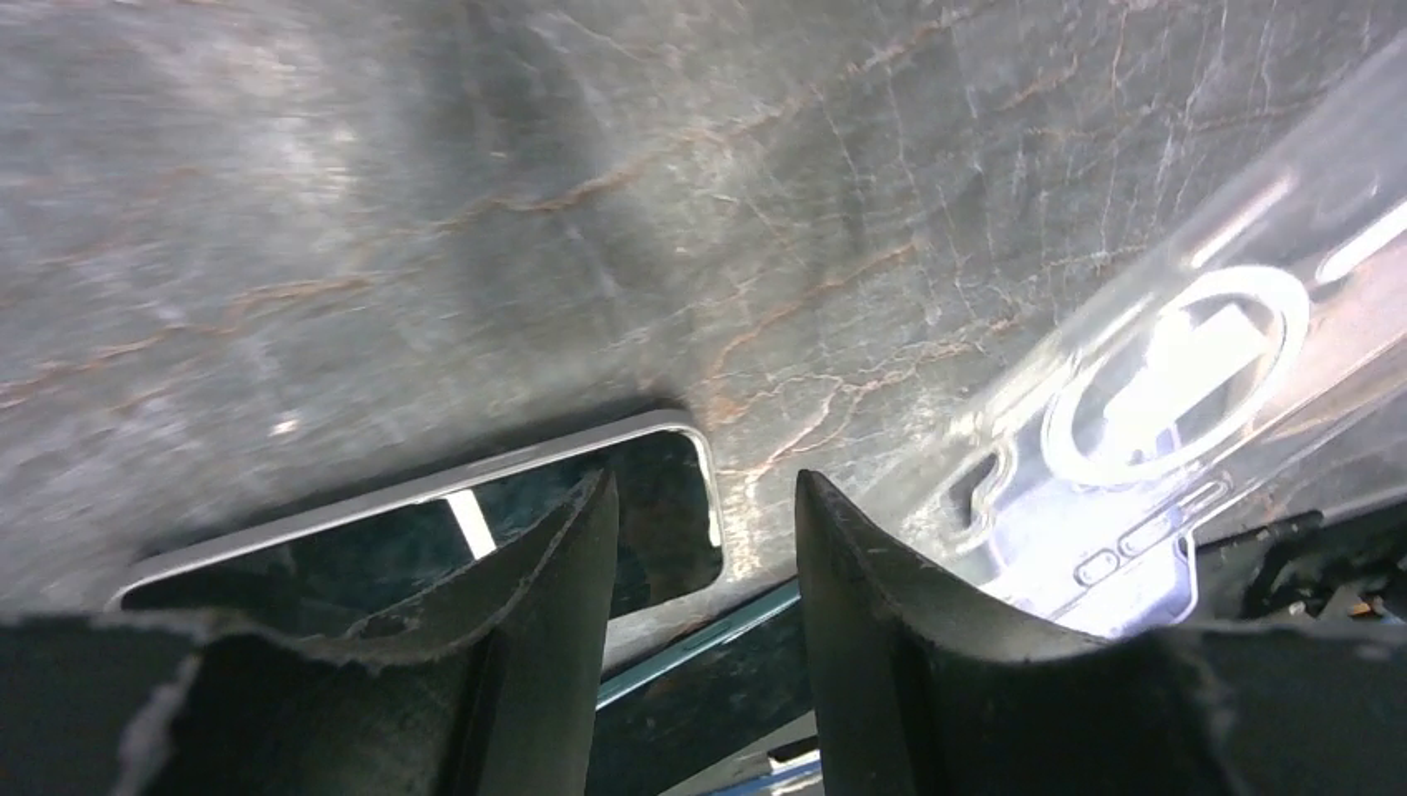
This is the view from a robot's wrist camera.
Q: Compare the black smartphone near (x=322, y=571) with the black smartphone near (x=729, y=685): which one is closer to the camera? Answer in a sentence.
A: Comparing how far the black smartphone near (x=322, y=571) and the black smartphone near (x=729, y=685) are from the camera, the nearer is the black smartphone near (x=322, y=571).
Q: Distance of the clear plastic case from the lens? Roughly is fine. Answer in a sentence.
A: The distance between the lens and the clear plastic case is 26 centimeters.
